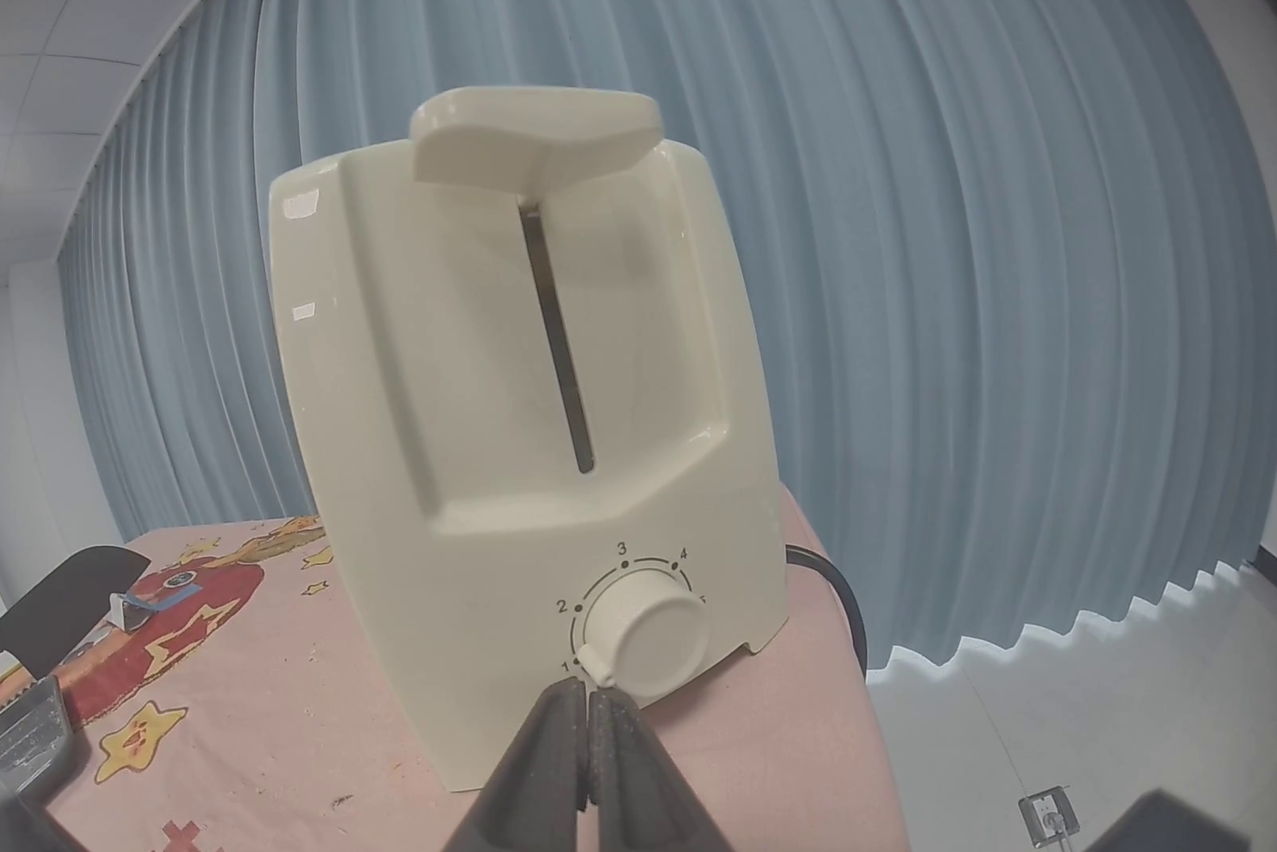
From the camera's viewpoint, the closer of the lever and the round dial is the lever.
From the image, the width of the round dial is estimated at 0.030 m.
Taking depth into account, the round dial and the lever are 0.095 m apart.
